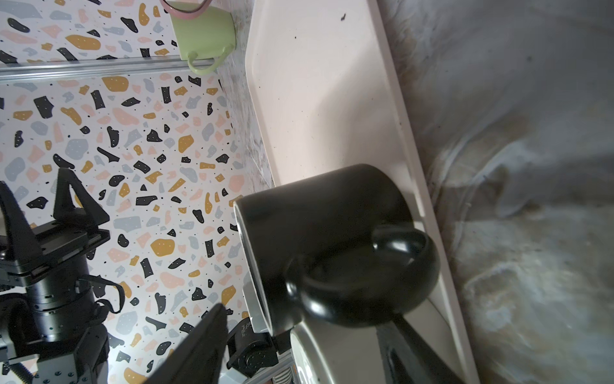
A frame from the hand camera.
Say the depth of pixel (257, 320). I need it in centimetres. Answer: 25.3 cm.
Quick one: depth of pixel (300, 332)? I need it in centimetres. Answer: 13.6 cm.
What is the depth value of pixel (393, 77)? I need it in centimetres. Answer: 11.5 cm.
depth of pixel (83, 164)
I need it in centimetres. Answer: 63.1 cm.
